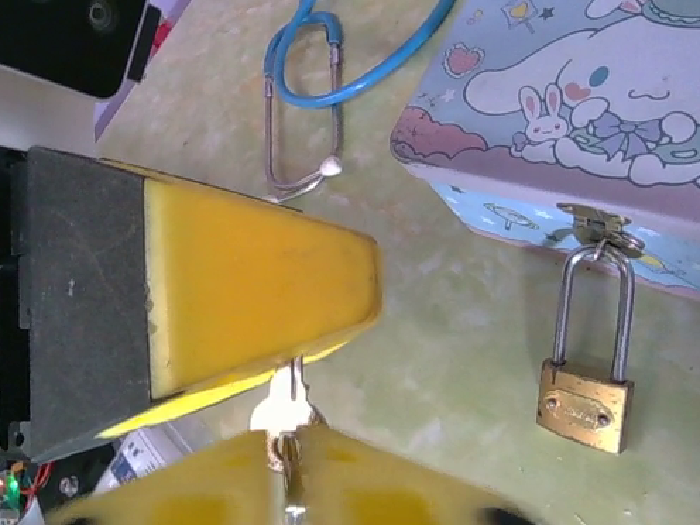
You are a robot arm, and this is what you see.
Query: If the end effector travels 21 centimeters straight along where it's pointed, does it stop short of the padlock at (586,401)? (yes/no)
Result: No
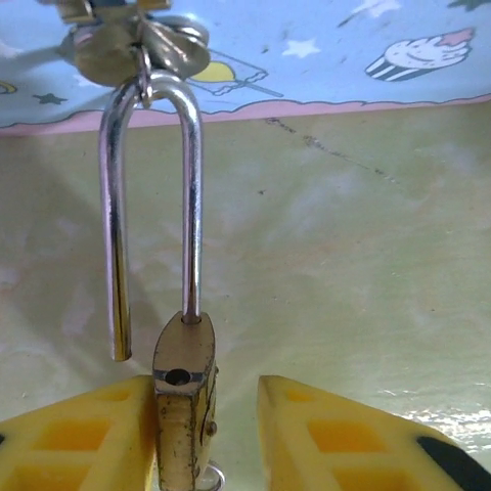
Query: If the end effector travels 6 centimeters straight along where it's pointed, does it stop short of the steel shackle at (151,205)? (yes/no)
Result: No
